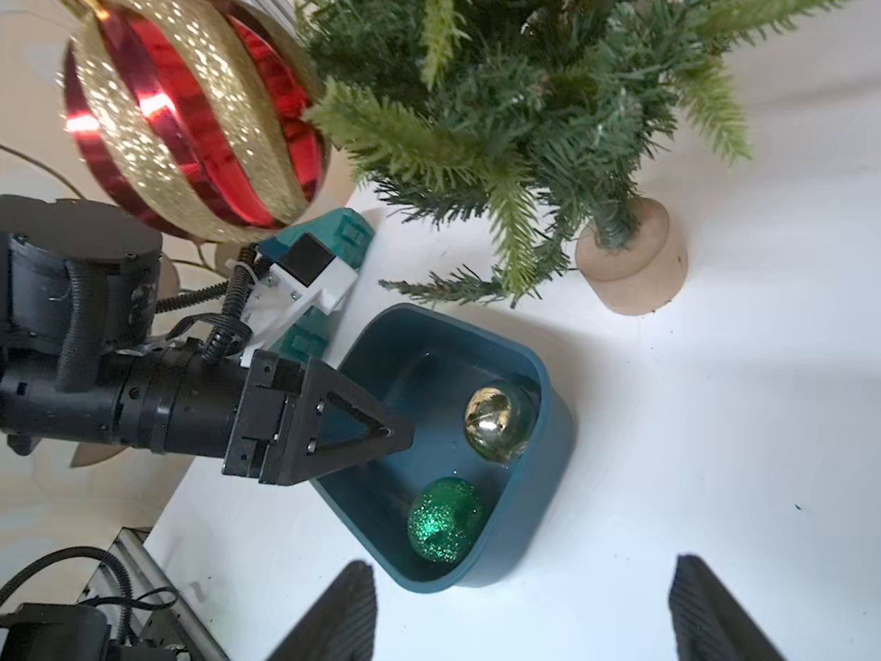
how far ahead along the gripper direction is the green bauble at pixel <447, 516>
17.7 centimeters.
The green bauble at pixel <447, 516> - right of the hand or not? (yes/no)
No.
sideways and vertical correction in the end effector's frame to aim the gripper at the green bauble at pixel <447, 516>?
Left: 4.5 centimeters and down: 17.5 centimeters.
